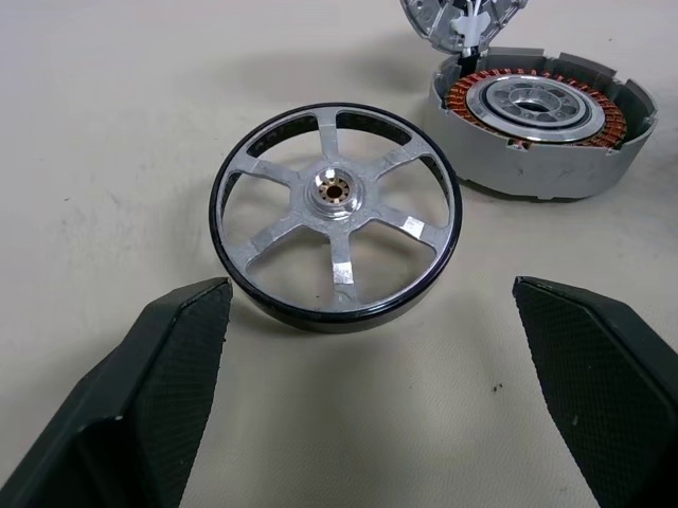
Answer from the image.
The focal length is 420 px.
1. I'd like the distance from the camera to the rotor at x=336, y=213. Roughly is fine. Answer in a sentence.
It's roughly 0.13 meters from the lens.
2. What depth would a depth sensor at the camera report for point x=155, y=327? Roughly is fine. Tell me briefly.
Roughly 0.07 meters.
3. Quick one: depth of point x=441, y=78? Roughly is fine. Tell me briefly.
Maybe 0.19 meters.
